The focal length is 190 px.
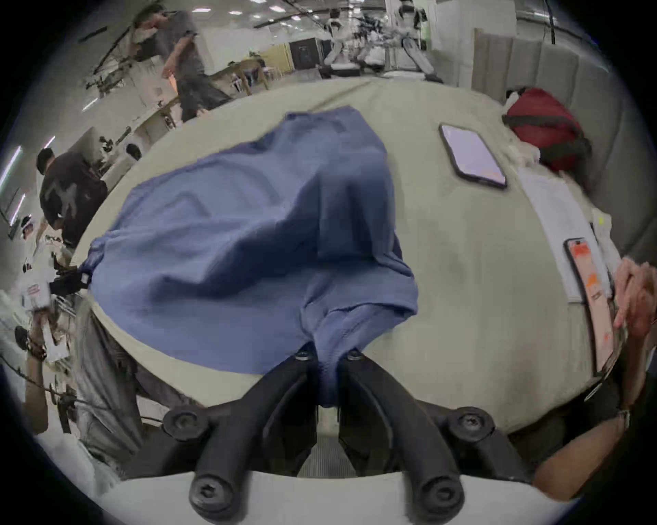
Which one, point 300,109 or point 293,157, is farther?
point 300,109

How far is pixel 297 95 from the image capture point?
47.2cm

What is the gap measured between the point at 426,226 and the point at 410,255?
0.035 m

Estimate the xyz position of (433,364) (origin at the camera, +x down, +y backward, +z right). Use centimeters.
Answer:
(6.7, -10.4, 6.8)

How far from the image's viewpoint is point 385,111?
296mm

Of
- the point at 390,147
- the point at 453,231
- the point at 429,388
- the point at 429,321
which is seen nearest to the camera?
the point at 429,388

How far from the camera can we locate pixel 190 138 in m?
0.476

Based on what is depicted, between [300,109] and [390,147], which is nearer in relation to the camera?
[390,147]

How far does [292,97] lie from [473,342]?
2.310 ft

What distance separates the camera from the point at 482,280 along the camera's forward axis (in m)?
0.124

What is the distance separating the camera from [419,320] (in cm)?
12.1

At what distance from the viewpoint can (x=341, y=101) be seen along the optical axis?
359 millimetres

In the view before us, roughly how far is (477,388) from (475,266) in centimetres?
9.5

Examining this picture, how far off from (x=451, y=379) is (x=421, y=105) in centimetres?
50.7

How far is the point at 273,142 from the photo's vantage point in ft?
0.740

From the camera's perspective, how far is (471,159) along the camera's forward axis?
190 millimetres

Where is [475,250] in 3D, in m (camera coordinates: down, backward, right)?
(-0.011, -0.137, 0.127)

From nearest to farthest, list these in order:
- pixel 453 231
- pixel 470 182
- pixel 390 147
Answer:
pixel 453 231, pixel 470 182, pixel 390 147

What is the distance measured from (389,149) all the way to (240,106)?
759 mm

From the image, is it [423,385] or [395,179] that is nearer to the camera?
[423,385]

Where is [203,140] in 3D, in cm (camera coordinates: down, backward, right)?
(-34.2, -39.8, -35.1)

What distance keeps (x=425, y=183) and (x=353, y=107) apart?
0.283 meters

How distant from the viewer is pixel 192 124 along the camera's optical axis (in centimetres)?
70.3
